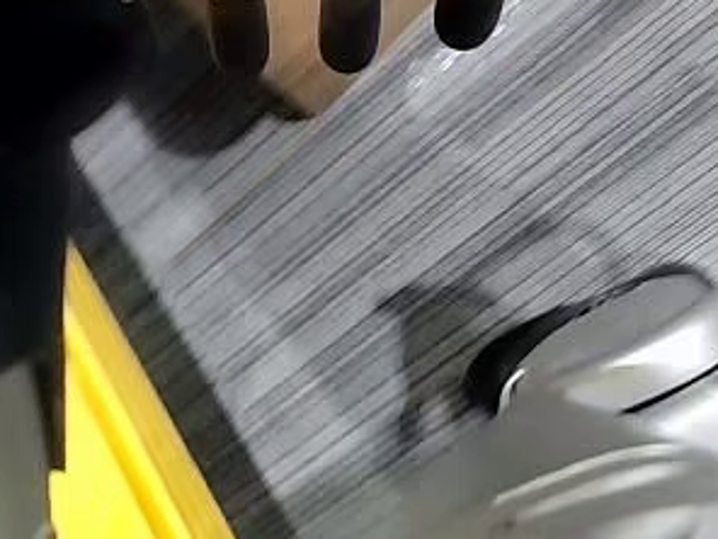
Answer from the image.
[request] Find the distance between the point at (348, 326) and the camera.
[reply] Estimated at 58.3 cm.
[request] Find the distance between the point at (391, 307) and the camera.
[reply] Estimated at 57.4 cm.
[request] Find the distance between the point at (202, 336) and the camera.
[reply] Estimated at 62.4 cm.
